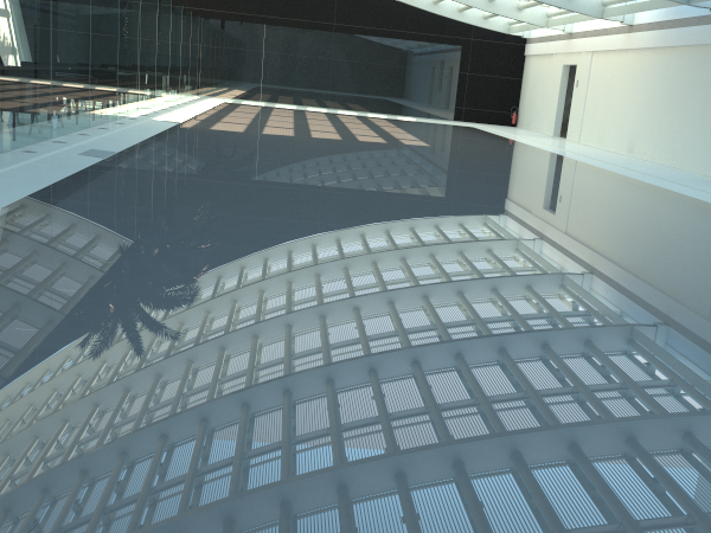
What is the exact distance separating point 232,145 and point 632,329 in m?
12.3

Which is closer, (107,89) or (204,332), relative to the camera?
(204,332)

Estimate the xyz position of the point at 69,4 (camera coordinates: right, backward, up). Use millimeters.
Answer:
(-4094, -15663, 3710)

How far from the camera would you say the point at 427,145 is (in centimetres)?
2337

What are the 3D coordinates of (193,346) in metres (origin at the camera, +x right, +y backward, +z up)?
(-0.76, -4.92, -0.38)

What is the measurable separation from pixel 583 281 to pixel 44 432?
5018mm

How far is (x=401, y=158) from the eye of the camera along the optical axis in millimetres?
18591

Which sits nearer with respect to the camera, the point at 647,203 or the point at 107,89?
the point at 647,203

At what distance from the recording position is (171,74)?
29095mm

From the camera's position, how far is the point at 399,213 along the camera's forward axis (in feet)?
35.2

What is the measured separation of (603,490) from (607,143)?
26241 millimetres

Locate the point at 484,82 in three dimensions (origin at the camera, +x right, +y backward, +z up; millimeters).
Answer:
(4872, -40096, 6857)

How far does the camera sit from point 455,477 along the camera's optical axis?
11.5 ft

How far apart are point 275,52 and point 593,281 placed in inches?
1248

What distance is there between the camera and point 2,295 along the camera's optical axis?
5585 mm

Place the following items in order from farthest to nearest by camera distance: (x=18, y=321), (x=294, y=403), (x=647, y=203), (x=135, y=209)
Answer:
(x=647, y=203) → (x=135, y=209) → (x=18, y=321) → (x=294, y=403)

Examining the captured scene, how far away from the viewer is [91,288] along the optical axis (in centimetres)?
596

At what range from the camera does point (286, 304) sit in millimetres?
5995

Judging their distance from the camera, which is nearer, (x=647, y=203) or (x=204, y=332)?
(x=204, y=332)

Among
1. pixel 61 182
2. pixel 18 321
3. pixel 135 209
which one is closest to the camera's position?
pixel 18 321

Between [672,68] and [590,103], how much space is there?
252 inches

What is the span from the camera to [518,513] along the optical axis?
3.25m

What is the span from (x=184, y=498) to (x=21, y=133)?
10.9 meters
